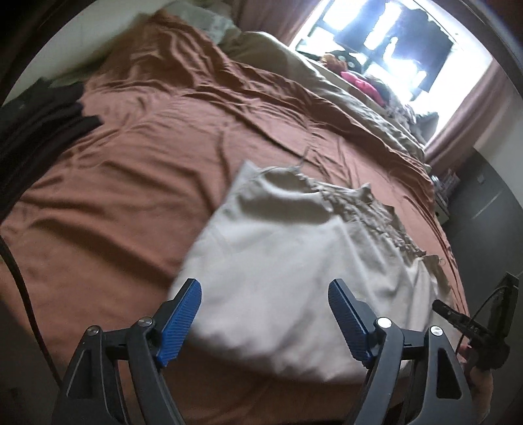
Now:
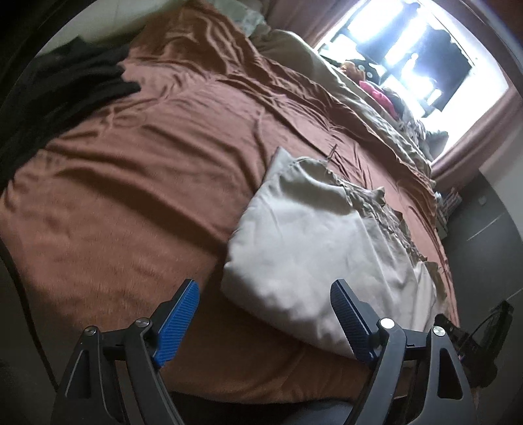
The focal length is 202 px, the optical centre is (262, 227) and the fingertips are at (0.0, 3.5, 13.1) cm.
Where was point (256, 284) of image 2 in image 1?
[201, 325]
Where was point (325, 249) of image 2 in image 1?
[292, 271]
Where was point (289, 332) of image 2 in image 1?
[244, 367]
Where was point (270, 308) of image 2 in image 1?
[217, 348]
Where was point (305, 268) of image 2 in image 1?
[263, 297]
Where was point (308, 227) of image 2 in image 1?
[272, 248]
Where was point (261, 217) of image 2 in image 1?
[209, 250]
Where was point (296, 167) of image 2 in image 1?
[258, 181]
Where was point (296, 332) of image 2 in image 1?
[251, 366]
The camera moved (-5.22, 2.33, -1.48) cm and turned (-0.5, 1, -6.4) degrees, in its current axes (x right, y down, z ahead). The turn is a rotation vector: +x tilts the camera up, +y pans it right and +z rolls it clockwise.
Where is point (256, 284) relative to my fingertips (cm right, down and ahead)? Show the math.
Match in image 1: (201, 325)
Lens distortion: too large to triangulate
Estimated depth ~ 14.5 cm
Right of the camera ~ -0.4 cm
Down from the camera ~ 4.3 cm
From the fingertips = (right, down, depth) - fingertips = (-0.4, 4.3, 14.5) - (0.0, 3.5, 13.1) = (-0.4, 0.8, 1.4) cm
Is that point where the fingertips would close? maybe
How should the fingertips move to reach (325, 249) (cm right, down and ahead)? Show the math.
Match in image 1: (292, 271)
Lens distortion: small
With the camera's turn undone = (292, 271) rotated by (0.5, -1, 6.4) degrees = (283, 272)
Parallax in x = 283 - 325 = -42 px
Pixels from centre = 283 - 262 = 21 px
Depth = (focal length * move right - pixels from centre * move ahead) / parallax = (202 * (-5.22) - 21 * (-1.48)) / (-42) = (-1054.44 - (-31.08)) / (-42) = -1023.36 / (-42) = 24.4 cm
Right of the camera ~ 7.8 cm
Down from the camera ~ 2.9 cm
From the fingertips = (right, down, depth) - fingertips = (7.8, 2.9, 24.4) - (0.0, 3.5, 13.1) = (7.8, -0.6, 11.3) cm
Is that point where the fingertips would close? no
